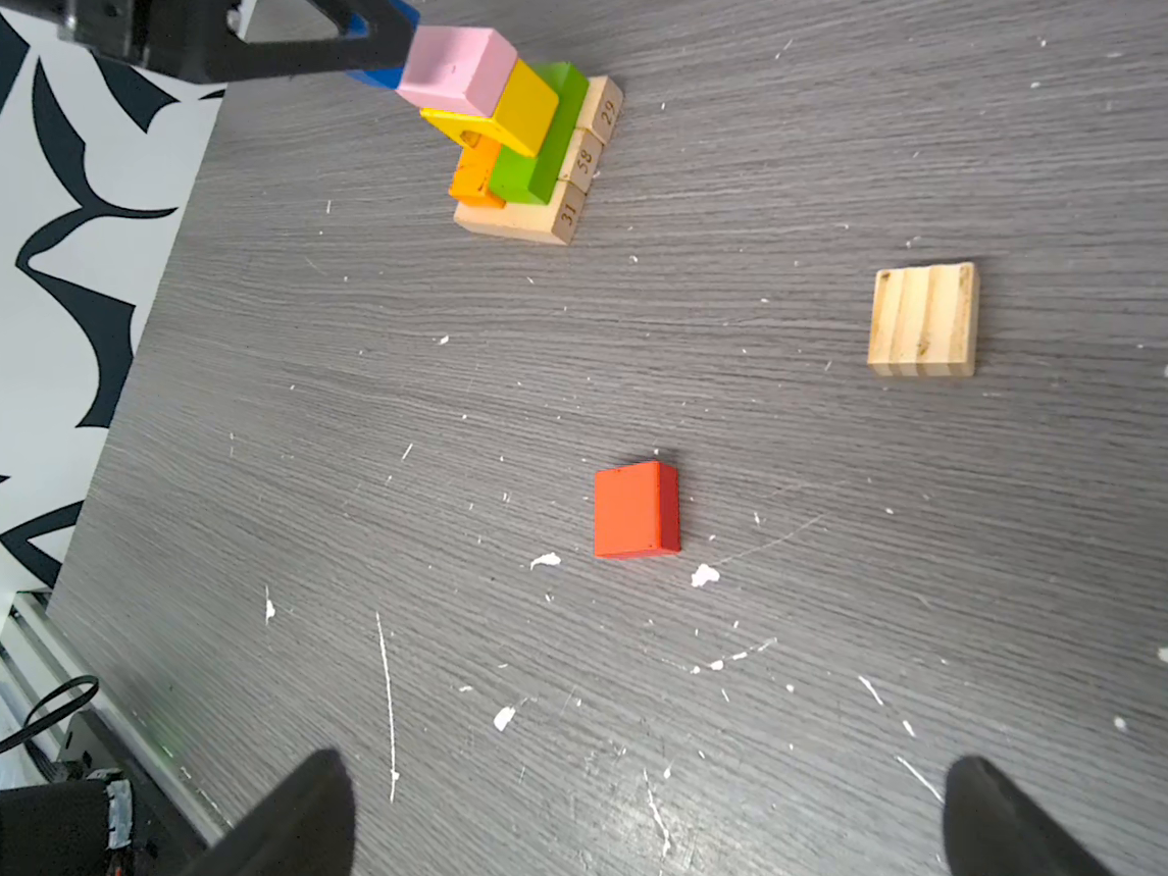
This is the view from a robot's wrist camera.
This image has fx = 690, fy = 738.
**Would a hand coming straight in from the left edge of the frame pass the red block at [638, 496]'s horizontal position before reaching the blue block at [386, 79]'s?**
no

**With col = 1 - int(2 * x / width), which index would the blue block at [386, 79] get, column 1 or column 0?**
column 1

